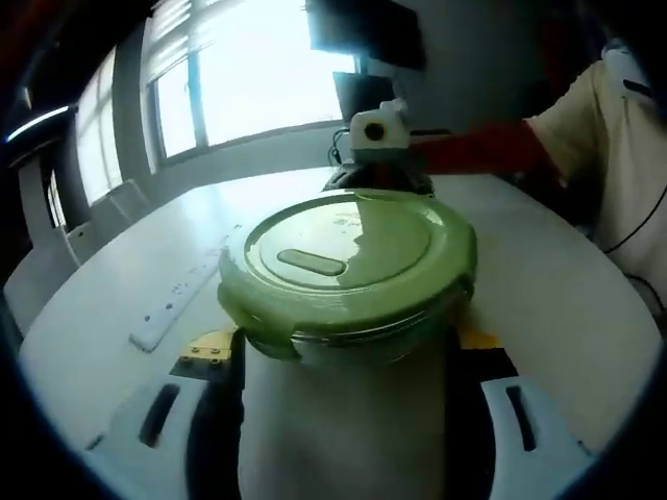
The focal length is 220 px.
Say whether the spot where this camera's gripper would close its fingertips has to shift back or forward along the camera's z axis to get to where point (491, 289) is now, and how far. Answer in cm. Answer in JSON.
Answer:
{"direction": "forward", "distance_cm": 4.5}

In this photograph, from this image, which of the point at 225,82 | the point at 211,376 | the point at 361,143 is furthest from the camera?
the point at 225,82

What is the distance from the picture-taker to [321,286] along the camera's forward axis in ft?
0.32

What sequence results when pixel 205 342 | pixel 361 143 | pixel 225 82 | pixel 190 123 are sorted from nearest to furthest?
pixel 205 342 → pixel 361 143 → pixel 225 82 → pixel 190 123

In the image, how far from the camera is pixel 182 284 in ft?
0.72

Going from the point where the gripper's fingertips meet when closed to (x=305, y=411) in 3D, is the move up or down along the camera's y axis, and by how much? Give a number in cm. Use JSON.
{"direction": "down", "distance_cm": 5.4}

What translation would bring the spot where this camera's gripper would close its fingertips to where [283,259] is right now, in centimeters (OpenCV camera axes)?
(-2.9, -3.8, -0.3)

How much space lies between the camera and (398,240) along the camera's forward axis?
12.9 centimetres

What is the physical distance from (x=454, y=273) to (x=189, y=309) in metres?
0.24

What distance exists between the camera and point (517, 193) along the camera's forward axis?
0.40 meters

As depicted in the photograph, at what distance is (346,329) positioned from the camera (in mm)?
73

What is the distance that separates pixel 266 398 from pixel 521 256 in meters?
0.29

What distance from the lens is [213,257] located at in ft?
0.89

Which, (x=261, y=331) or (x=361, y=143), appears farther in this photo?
(x=361, y=143)

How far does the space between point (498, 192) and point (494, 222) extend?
0.640 feet

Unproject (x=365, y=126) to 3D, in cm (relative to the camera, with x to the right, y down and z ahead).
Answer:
(2.8, -13.0, 23.4)

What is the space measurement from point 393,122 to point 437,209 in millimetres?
133

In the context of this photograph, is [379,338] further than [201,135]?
No

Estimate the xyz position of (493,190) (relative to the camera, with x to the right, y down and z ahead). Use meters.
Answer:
(0.357, -0.112, 0.419)

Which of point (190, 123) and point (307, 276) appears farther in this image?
point (190, 123)

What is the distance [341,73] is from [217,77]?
103.0cm

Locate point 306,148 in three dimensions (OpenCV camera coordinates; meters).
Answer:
(-0.199, -0.525, 1.212)

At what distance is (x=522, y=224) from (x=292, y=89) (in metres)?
1.31

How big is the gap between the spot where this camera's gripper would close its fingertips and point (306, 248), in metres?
0.05

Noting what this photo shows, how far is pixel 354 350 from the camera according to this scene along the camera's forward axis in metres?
0.08

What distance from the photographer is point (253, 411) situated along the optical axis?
0.10 m

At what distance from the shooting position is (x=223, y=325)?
0.17 m
